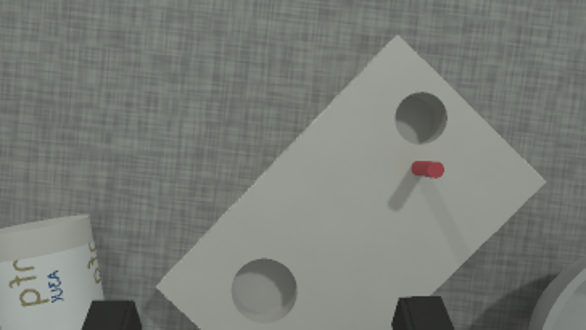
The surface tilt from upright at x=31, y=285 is 80°.
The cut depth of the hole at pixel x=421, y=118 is 21 mm.
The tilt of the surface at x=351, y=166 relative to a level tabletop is 0°.
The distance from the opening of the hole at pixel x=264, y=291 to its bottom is 17 mm.
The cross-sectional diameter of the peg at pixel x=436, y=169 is 8 mm.
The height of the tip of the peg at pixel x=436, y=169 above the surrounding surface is 28 mm.
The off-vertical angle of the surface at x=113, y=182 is 90°.
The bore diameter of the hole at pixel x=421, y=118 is 29 mm.
